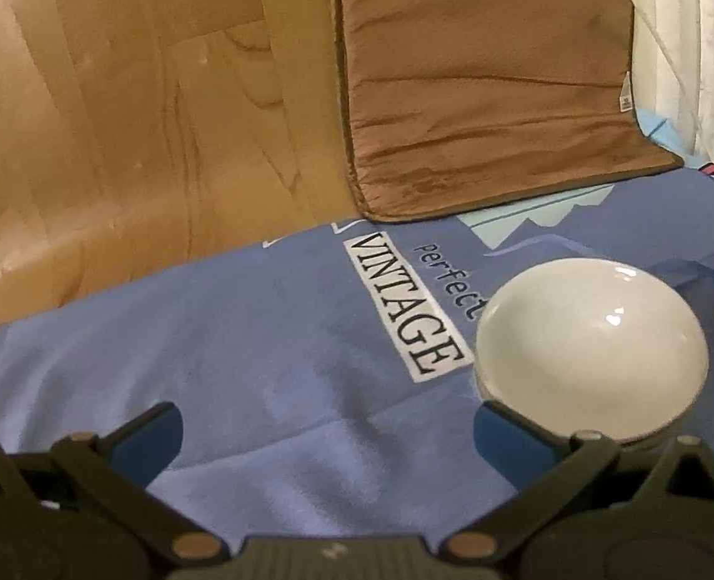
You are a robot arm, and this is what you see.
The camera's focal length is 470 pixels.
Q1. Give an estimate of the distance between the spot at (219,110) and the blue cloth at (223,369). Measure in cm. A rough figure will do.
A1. 24 centimetres

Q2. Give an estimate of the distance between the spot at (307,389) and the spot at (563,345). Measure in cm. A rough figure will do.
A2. 12 centimetres

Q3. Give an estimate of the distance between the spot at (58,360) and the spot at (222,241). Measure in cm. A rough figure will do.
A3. 18 centimetres

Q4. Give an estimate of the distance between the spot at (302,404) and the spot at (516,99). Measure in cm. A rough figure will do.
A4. 37 centimetres

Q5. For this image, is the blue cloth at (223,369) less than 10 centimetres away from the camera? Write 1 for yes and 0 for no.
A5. 0

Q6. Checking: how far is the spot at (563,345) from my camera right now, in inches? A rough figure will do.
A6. 7 inches

